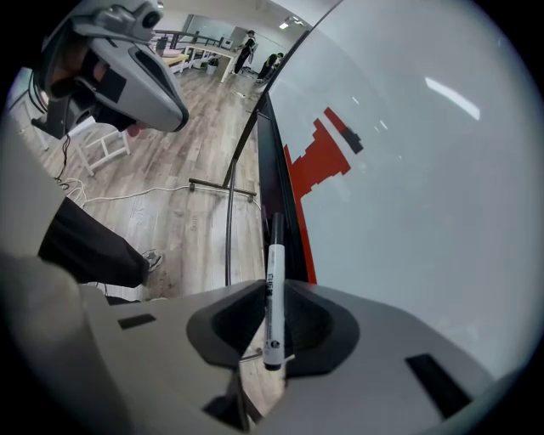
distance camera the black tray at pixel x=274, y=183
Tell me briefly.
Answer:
Roughly 0.180 m.
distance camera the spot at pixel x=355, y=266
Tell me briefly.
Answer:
Roughly 0.089 m.
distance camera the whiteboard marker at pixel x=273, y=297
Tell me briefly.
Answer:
Roughly 0.105 m.
